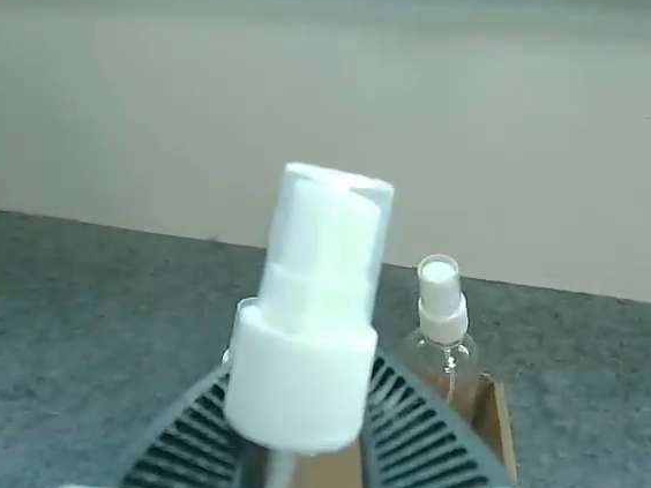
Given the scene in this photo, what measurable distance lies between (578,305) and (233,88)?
0.329 metres

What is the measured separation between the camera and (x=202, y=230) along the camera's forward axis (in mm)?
507

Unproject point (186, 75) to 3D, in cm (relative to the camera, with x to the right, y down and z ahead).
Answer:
(-11.2, -13.6, 42.7)

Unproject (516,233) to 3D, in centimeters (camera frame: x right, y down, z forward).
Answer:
(15.7, -0.9, 42.1)

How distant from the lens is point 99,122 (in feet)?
1.558

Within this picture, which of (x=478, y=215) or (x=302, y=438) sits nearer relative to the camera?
(x=302, y=438)

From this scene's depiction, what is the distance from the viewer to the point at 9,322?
0.421 metres

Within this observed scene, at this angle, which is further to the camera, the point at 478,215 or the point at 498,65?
the point at 478,215

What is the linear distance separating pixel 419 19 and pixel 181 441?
340 mm

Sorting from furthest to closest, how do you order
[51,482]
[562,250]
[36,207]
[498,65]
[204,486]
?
1. [36,207]
2. [562,250]
3. [498,65]
4. [51,482]
5. [204,486]

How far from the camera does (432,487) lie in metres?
0.084

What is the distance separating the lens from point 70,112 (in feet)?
1.564

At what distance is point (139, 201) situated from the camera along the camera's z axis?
0.510 m

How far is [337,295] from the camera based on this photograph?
83mm

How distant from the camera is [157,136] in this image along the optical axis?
466mm

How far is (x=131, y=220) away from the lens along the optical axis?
1.729ft

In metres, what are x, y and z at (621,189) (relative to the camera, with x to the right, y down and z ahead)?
(0.222, -0.041, 0.382)

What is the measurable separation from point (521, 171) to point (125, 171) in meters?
0.351

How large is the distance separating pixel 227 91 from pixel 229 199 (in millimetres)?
100

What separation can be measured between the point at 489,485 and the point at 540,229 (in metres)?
0.367

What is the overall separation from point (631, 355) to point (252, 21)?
369 millimetres

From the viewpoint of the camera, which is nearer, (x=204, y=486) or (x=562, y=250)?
(x=204, y=486)

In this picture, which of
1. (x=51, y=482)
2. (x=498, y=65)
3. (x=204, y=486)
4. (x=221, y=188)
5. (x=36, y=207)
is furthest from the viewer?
(x=36, y=207)
